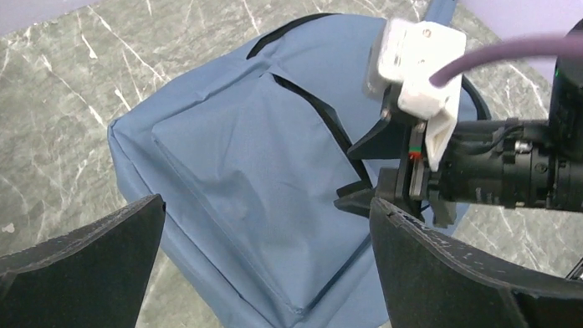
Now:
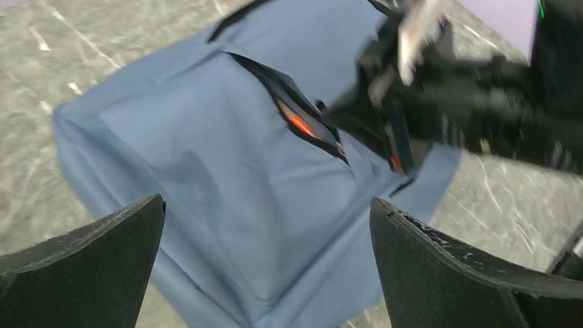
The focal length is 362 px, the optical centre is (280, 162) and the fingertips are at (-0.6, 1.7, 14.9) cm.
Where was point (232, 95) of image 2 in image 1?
[274, 115]
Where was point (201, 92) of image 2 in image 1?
[245, 110]
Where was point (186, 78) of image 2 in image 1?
[230, 94]
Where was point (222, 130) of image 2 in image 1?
[266, 150]
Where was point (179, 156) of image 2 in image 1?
[225, 172]
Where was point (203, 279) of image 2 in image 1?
[243, 287]
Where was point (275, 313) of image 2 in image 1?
[307, 321]
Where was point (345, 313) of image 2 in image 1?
[367, 324]
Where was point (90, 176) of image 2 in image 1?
[143, 187]
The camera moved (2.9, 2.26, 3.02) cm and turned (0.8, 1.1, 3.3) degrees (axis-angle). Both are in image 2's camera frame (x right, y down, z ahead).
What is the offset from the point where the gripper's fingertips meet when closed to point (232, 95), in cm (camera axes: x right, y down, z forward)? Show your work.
In image 1: (274, 115)
Lens distortion: small
Without the rotation = (274, 115) rotated by (-0.8, -1.1, -3.3) degrees = (265, 121)
Shift in x = 265 - 232 = 33 px
Pixels from centre = 265 - 280 = -15 px
Depth = (focal length × move right - pixels from centre × move ahead) / shift = (362 × 2.9 - (-15) × 3.02) / 33 = (1049.8 - (-45.3)) / 33 = 1095.1 / 33 = 33.2 cm
Right of the camera = (x - centre x) × depth / focal length = (232 - 280) × 33.2 / 362 = -4.4 cm
Down from the camera = (y - centre y) × depth / focal length = (95 - 162) × 33.2 / 362 = -6.1 cm
Offset = (right, down, depth) - fingertips = (-4.4, -6.1, 33.2) - (-0.6, 1.7, 14.9) = (-3.8, -7.8, 18.3) cm
Would the fingertips close on that exact spot? no
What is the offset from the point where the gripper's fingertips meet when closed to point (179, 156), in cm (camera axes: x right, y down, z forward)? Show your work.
In image 1: (225, 172)
Lens distortion: small
Without the rotation = (225, 172) rotated by (-0.8, -1.1, -3.3) degrees = (219, 180)
Shift in x = 219 - 179 = 40 px
Pixels from centre = 219 - 280 = -61 px
Depth = (focal length × move right - pixels from centre × move ahead) / shift = (362 × 2.9 - (-61) × 3.02) / 40 = (1049.8 - (-184.22)) / 40 = 1234.02 / 40 = 30.9 cm
Right of the camera = (x - centre x) × depth / focal length = (179 - 280) × 30.9 / 362 = -8.6 cm
Down from the camera = (y - centre y) × depth / focal length = (156 - 162) × 30.9 / 362 = -0.5 cm
Offset = (right, down, depth) - fingertips = (-8.6, -0.5, 30.9) - (-0.6, 1.7, 14.9) = (-8.0, -2.2, 16.0) cm
Would the fingertips close on that exact spot? no
